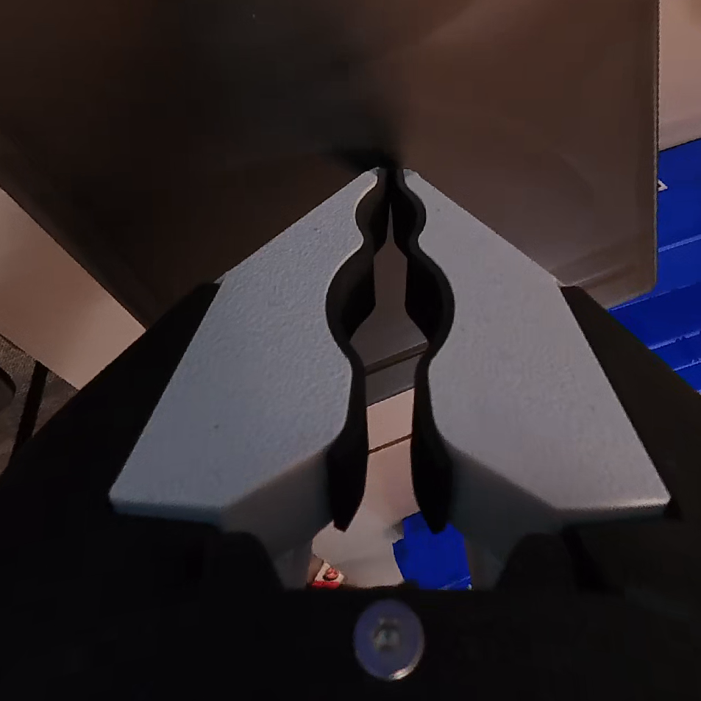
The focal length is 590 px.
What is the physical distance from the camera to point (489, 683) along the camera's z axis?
5.3 centimetres

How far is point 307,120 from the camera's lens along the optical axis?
0.13m

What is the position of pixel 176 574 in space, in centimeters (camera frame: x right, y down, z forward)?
(-1.7, 2.0, 6.5)

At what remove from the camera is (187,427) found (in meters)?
0.08

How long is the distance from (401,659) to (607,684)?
17mm

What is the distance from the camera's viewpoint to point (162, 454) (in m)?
0.07

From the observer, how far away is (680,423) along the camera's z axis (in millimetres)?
74

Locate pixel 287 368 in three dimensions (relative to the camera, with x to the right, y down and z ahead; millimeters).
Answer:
(-8, 1, 83)

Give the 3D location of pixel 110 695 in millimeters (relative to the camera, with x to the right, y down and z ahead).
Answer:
(-18, 25, 55)

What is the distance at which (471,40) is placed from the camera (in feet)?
0.40

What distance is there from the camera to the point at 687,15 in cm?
33.9

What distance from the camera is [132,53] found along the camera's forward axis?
11.4cm

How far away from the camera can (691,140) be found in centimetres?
42.4
